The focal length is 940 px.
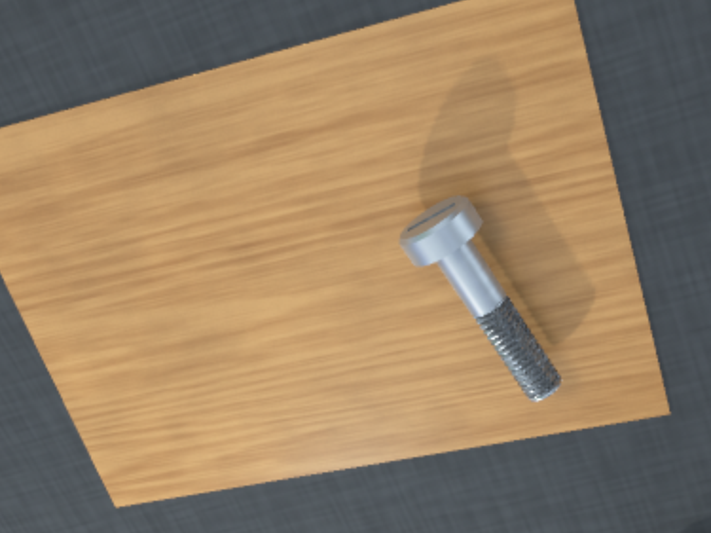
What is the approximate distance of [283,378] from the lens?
50.6cm

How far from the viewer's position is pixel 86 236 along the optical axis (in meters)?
0.495

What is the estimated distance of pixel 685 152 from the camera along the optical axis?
1.352ft

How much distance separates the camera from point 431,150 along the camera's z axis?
43.6 cm

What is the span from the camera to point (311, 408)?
510mm

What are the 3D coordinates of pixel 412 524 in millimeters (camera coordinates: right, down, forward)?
(32, 144, 531)

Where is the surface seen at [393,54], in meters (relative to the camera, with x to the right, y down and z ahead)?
(0.017, -0.096, 0.421)

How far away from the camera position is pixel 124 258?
496 mm

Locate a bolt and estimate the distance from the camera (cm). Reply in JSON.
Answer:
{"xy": [480, 291], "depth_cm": 42.9}

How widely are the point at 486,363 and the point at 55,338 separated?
0.233 m

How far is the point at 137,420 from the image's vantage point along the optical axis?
53.8 cm

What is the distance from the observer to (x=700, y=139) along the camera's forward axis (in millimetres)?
408
